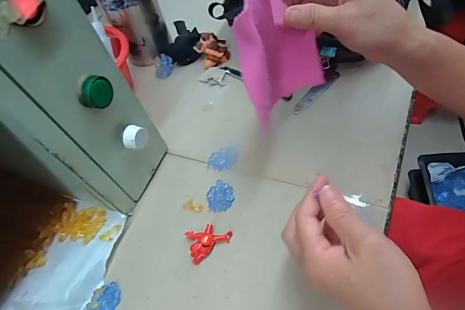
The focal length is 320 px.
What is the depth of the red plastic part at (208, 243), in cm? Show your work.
Endpoints: (189, 249), (232, 233)
Real size ≈ 4.9 cm
Size in the image = sqrt((232 - 189)^2 + (249 - 233)^2) = 46 px
Depth = focal length * real size / size in the image = 320 * 4.9 / 46 = 34.1 cm
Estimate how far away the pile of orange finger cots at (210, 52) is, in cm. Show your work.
Endpoints: (203, 32), (220, 65)
Real size ≈ 5.7 cm
Size in the image = sqrt((220 - 203)^2 + (65 - 32)^2) = 37 px
Depth = focal length * real size / size in the image = 320 * 5.7 / 37 = 49.3 cm
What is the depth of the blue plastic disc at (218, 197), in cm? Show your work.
Endpoints: (220, 179), (220, 212)
Real size ≈ 3.8 cm
Size in the image = 212 - 179 = 33 px
Depth = focal length * real size / size in the image = 320 * 3.8 / 33 = 36.8 cm
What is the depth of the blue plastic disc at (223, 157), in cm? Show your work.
Endpoints: (208, 158), (238, 158)
Real size ≈ 3.8 cm
Size in the image = 238 - 208 = 30 px
Depth = focal length * real size / size in the image = 320 * 3.8 / 30 = 40.5 cm
